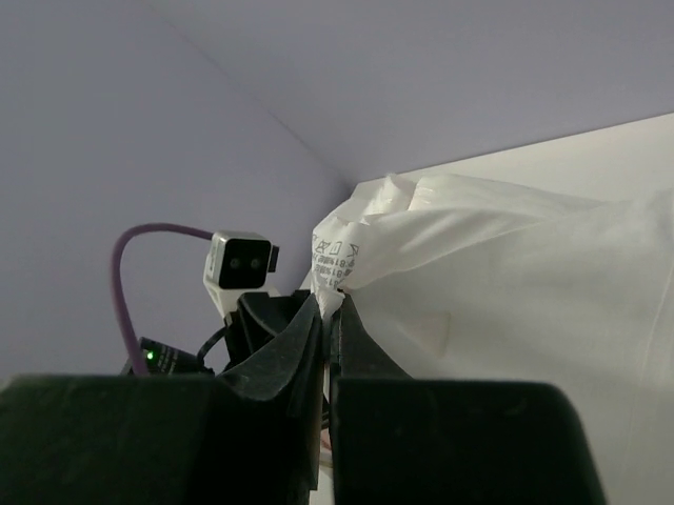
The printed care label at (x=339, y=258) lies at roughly 146mm from the camera.
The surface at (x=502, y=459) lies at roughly 29mm from the camera.
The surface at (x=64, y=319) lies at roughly 719mm from the camera.
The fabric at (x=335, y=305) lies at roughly 127mm from the camera.
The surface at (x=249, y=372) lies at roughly 78mm from the camera.
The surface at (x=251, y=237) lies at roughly 326mm from the camera.
